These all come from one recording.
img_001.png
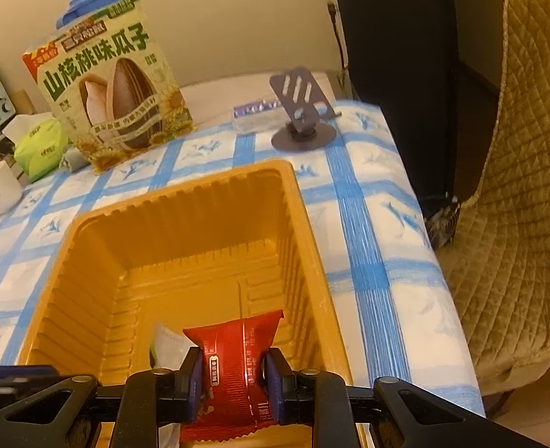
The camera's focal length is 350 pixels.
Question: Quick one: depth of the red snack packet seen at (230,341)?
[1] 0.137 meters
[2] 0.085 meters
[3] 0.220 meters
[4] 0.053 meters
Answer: 1

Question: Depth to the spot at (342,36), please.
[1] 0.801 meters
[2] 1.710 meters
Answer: 1

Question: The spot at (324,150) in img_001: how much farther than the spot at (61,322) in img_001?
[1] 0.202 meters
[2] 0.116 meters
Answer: 1

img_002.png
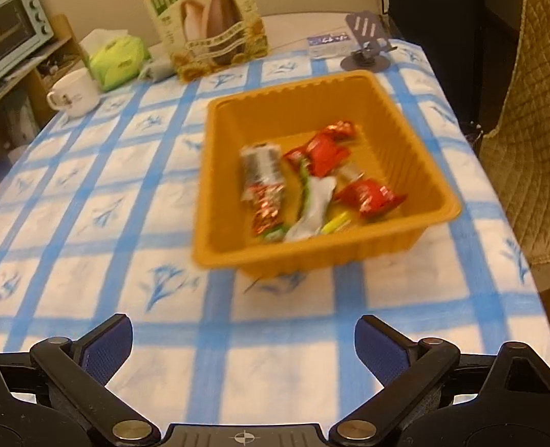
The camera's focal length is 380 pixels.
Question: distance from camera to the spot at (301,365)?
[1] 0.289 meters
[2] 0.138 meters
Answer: 1

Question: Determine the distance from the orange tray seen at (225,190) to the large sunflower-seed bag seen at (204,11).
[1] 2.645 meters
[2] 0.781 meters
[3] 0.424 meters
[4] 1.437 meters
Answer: 3

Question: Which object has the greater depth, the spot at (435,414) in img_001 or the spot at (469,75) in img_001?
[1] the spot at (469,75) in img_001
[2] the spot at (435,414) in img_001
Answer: 1

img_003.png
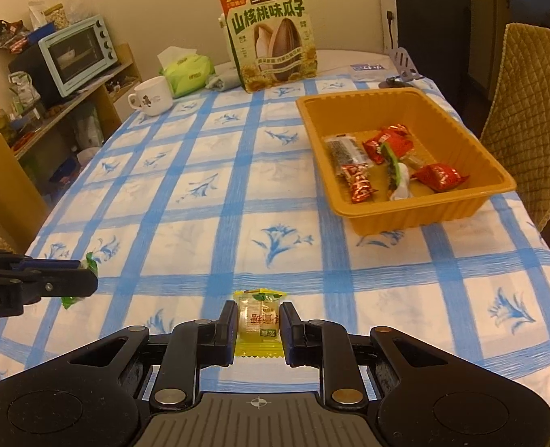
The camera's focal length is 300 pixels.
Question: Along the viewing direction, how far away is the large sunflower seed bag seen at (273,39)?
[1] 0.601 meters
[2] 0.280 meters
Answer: 1

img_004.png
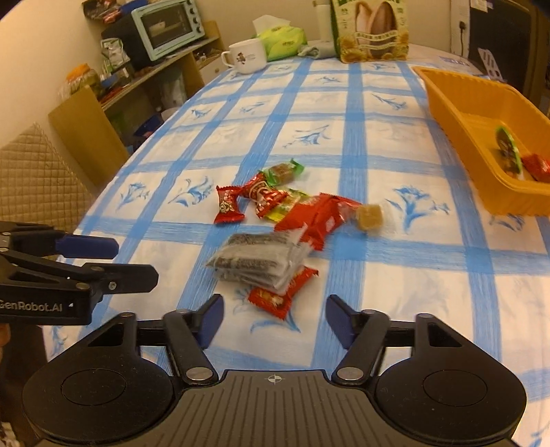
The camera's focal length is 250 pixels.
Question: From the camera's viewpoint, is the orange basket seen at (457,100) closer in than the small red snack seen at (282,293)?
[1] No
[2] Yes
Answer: 1

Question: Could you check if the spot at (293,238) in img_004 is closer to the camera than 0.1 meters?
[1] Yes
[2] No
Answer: 2

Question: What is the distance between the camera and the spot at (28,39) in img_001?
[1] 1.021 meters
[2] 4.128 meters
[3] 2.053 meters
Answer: 1

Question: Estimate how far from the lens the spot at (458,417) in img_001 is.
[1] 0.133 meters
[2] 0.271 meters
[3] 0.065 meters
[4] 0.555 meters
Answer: 3

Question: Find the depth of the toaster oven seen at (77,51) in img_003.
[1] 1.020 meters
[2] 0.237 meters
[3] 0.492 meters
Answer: 1

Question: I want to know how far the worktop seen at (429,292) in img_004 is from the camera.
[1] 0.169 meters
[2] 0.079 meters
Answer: 1

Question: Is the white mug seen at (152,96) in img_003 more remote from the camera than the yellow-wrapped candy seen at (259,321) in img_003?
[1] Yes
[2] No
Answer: 1

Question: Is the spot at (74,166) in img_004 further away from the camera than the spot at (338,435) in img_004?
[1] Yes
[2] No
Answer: 1

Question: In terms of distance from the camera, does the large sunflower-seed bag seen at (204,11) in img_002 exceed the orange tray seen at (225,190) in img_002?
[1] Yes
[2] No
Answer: 1

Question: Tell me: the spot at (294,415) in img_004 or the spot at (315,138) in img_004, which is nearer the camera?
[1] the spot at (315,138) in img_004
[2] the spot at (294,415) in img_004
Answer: 2

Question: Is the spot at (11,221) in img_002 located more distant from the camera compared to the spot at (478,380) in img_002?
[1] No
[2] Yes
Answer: 2

